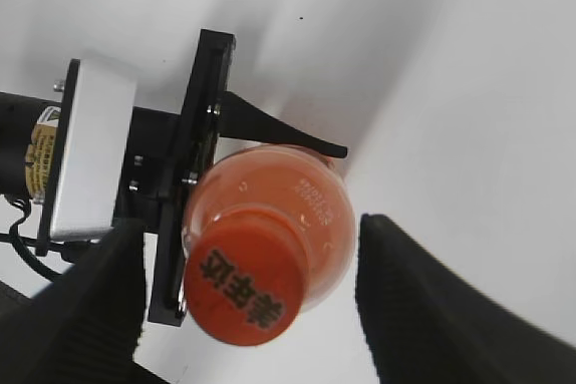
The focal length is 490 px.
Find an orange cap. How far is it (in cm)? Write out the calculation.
Pixel: (247, 267)
Opposite edges: (231, 343), (262, 209)
Size in the image = √((262 − 231)² + (343 − 209)²) = 138 px
Real size ≈ 3.2 cm
Depth = focal length × real size ÷ size in the image = 490 × 3.2 ÷ 138 = 11.4 cm
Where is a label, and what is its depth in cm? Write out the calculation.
Pixel: (39, 153)
Opposite edges: (31, 197), (47, 107)
Size in the image = √((47 − 31)² + (197 − 107)²) = 91 px
Real size ≈ 4.8 cm
Depth = focal length × real size ÷ size in the image = 490 × 4.8 ÷ 91 = 25.8 cm
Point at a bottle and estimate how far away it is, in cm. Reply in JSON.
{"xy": [269, 229], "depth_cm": 11.7}
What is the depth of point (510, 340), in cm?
7.0
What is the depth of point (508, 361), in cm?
6.4
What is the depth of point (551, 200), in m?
0.32
